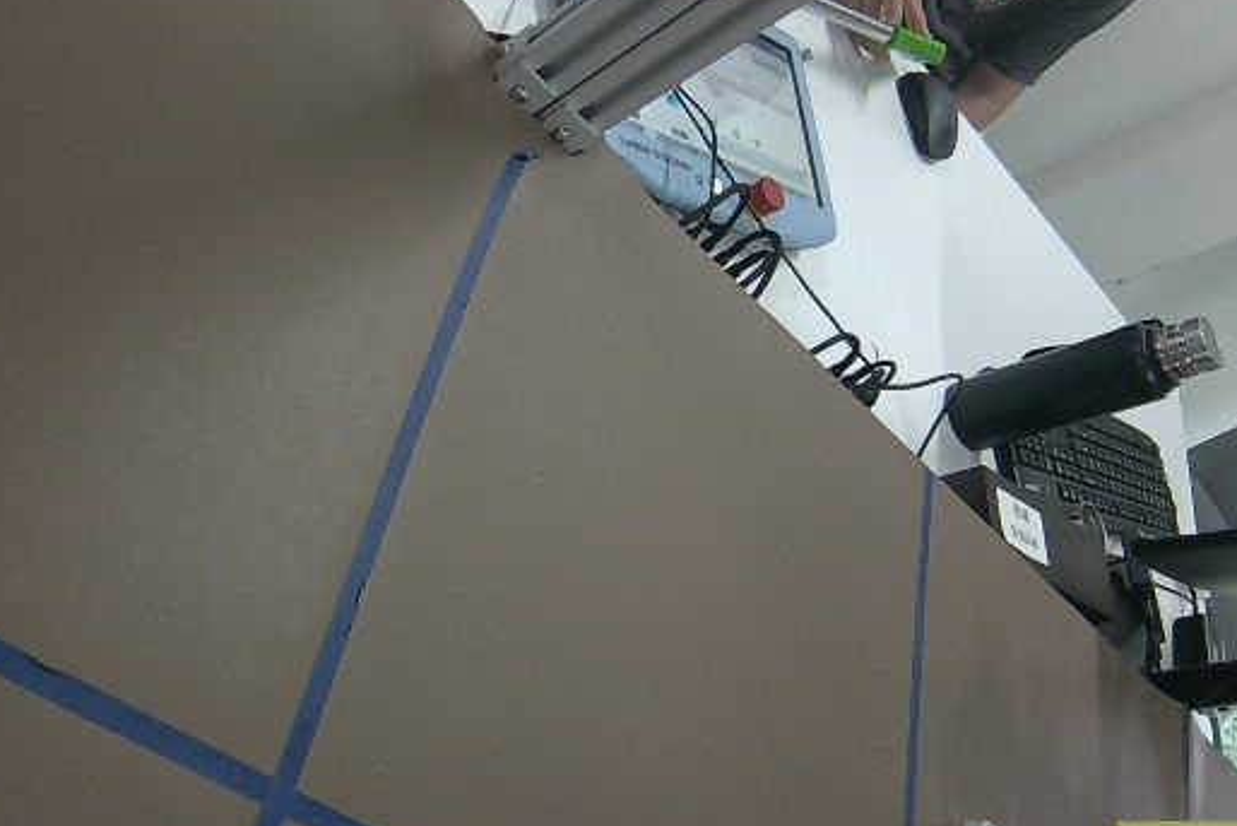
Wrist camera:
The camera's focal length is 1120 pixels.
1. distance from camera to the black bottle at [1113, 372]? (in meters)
Maybe 0.974 m.
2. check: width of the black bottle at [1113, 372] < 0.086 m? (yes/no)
Yes.
